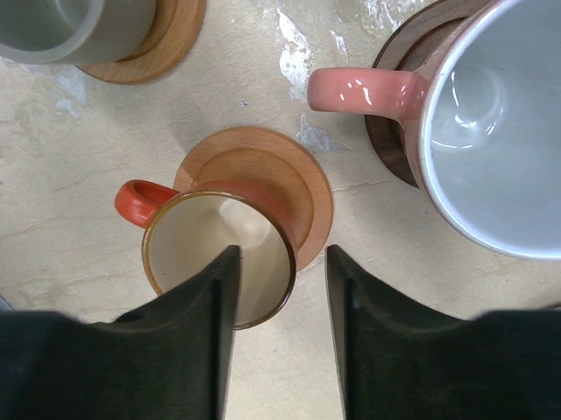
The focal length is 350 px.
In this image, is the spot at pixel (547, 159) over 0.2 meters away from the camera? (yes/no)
no
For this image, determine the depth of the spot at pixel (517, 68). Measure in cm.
~12.9 centimeters
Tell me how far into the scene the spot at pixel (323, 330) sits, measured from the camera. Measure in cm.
~21.9 centimeters
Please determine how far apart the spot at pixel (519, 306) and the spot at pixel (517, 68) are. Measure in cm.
~13.7 centimeters
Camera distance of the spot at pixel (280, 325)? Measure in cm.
~22.2 centimeters
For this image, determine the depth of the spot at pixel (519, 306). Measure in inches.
~7.7 inches
